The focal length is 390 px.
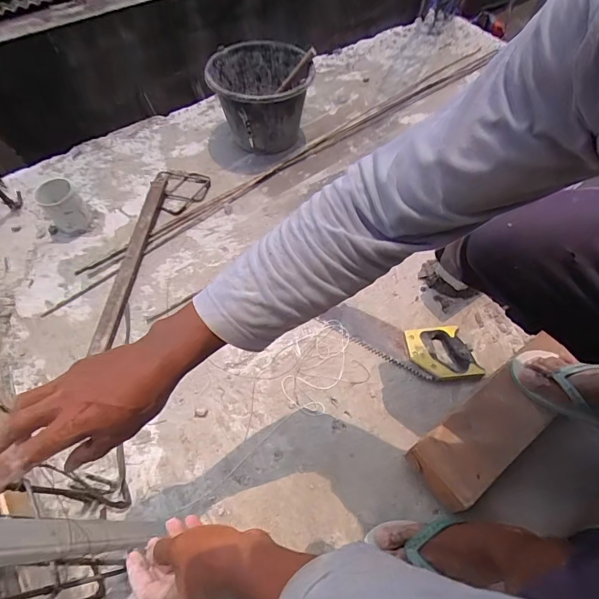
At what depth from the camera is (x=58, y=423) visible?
0.315 metres

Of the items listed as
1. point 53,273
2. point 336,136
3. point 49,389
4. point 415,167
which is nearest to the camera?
point 415,167

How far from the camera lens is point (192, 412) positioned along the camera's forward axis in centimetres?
75.4

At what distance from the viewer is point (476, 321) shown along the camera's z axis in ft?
2.803

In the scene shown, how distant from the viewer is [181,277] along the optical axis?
915mm

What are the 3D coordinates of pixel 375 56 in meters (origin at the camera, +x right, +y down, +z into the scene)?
(0.277, -0.884, 1.417)

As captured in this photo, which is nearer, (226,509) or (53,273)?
(226,509)

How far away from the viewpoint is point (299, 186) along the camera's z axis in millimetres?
1041

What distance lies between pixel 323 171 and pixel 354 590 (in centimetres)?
98.1

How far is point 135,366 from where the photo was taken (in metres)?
0.347

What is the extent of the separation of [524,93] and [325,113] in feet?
3.681

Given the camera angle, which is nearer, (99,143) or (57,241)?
(57,241)

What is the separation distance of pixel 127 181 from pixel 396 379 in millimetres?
889

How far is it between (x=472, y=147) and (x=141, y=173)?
104.5 cm

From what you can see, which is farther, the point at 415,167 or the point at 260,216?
the point at 260,216

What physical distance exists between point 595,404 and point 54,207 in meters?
1.156

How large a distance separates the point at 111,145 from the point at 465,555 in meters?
1.301

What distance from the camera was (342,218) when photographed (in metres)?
0.337

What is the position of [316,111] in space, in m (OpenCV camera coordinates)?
(0.055, -0.608, 1.261)

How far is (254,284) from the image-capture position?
1.152 ft

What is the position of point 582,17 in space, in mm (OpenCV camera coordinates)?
(145, -144, 200)

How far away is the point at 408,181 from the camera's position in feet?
0.984

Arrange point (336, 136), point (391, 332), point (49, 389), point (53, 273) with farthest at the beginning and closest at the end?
point (336, 136)
point (53, 273)
point (391, 332)
point (49, 389)
